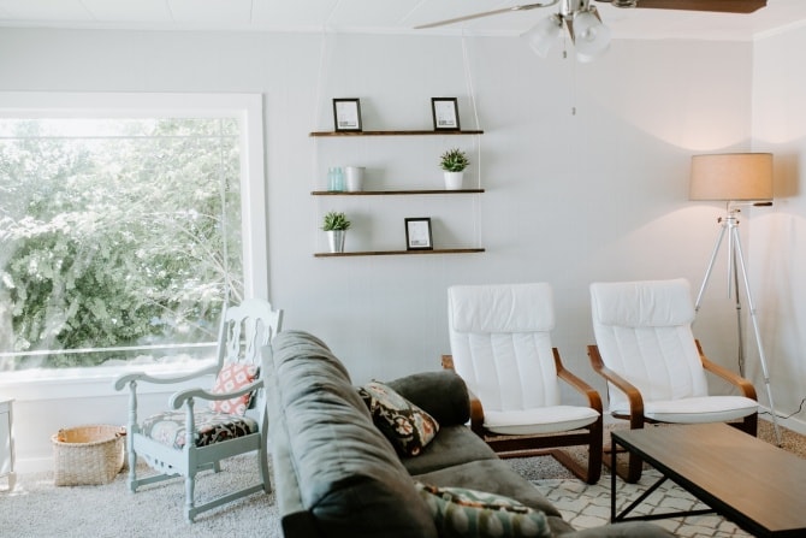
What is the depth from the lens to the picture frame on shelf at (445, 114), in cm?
449.2
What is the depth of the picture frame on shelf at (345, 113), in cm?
439.5
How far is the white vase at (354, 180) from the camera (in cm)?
437.5
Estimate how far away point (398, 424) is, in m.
2.959
